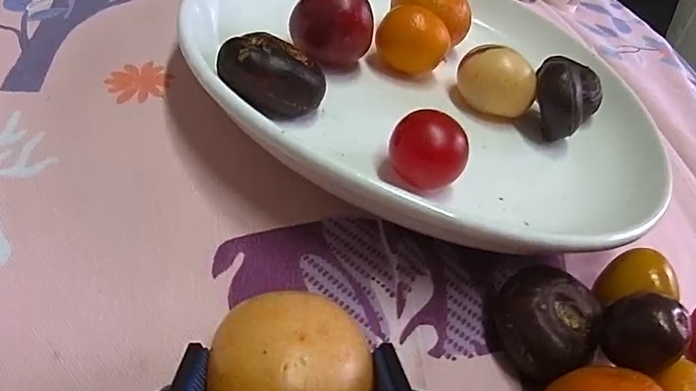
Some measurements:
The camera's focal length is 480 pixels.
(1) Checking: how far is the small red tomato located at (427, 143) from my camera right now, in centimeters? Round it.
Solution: 16 cm from the camera.
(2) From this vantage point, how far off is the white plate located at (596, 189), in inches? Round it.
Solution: 8 in.
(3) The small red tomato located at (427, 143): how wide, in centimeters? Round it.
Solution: About 3 cm across.
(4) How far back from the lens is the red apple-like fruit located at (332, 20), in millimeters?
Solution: It's roughly 198 mm from the lens.
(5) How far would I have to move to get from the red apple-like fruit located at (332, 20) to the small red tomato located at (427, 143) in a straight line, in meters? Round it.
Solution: It's about 0.08 m.
